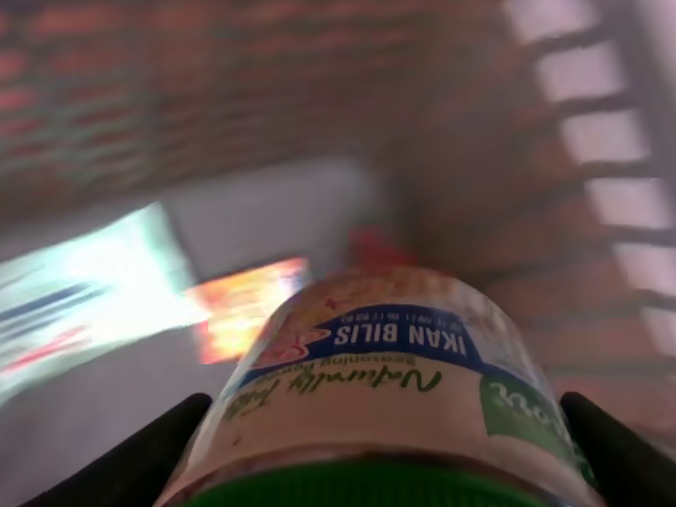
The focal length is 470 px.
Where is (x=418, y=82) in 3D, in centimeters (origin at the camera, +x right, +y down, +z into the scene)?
(5.2, -10.9, 29.9)

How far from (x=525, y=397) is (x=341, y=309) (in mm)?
32

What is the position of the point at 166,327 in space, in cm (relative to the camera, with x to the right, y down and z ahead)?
(-11.2, 4.8, 32.0)

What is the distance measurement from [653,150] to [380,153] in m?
0.21

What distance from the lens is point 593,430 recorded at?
0.07 metres

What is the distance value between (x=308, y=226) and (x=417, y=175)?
95 millimetres

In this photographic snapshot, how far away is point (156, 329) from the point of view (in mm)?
316

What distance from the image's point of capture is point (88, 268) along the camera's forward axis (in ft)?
1.01

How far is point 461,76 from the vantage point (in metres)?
0.27

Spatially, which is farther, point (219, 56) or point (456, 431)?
point (219, 56)

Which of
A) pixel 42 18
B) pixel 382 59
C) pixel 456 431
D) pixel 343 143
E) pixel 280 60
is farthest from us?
pixel 343 143

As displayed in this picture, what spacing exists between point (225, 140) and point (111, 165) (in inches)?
2.66

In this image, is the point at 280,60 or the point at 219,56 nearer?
the point at 219,56

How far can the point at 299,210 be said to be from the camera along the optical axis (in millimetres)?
381

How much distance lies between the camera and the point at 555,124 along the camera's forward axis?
0.24 m

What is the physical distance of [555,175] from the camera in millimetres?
251

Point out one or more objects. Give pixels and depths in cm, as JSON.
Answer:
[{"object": "jar", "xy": [372, 362], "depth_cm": 6.7}]

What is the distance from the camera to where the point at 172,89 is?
0.770ft
